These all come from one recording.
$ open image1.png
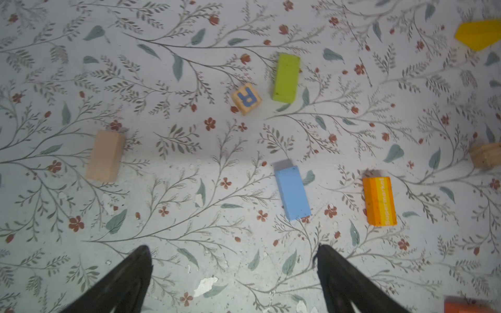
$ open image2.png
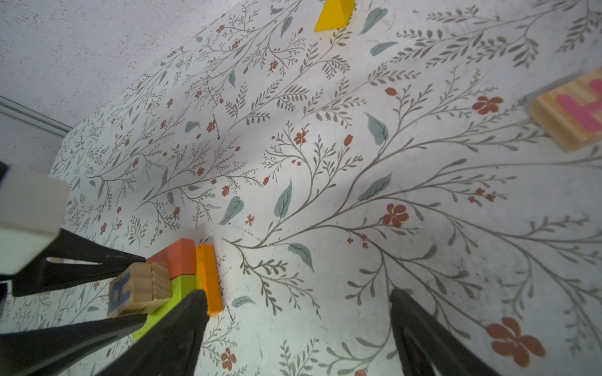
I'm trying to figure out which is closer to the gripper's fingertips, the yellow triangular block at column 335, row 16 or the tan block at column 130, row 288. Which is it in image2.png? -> The tan block
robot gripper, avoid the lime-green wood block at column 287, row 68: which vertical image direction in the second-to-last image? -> Down
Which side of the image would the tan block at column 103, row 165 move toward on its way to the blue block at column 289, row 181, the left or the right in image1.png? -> Right
